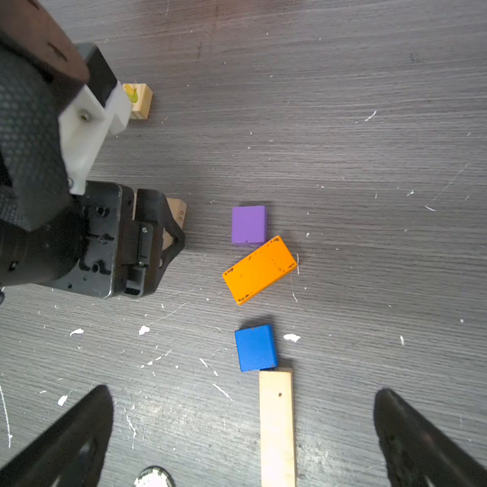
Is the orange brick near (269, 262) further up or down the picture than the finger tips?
In the picture, the orange brick near (269, 262) appears further up.

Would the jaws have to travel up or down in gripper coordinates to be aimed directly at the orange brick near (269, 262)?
Move the gripper down.

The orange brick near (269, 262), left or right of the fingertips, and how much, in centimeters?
Around 2.3cm right.

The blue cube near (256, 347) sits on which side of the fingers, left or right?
It's right for the blue cube near (256, 347).

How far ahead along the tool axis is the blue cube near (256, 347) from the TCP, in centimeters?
Still 9.7cm.

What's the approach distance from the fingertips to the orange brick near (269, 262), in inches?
Something like 5.2in.

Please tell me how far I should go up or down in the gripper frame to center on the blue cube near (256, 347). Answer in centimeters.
Move the gripper 7.6cm down.

